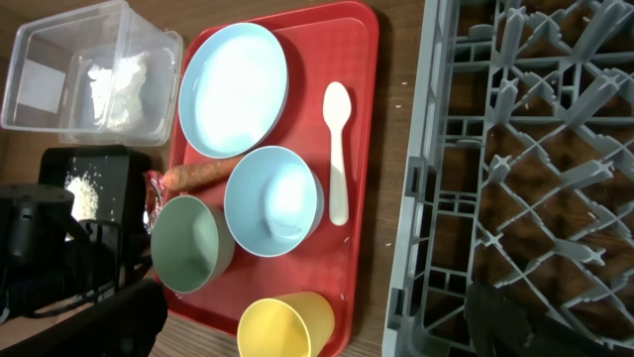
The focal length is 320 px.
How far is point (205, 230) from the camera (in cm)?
43.1
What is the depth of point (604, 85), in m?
0.194
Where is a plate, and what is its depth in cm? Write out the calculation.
Position in the image: (234, 87)
Edges: (212, 157), (256, 25)
Size in the image = √((256 - 212)² + (157 - 25)²) = 139 px
True size ≈ 18.4 cm
Depth = focal length · true size / size in the image = 320 · 18.4 / 139 = 42.4 cm
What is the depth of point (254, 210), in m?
0.388
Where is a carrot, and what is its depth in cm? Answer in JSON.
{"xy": [185, 178], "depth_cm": 42.6}
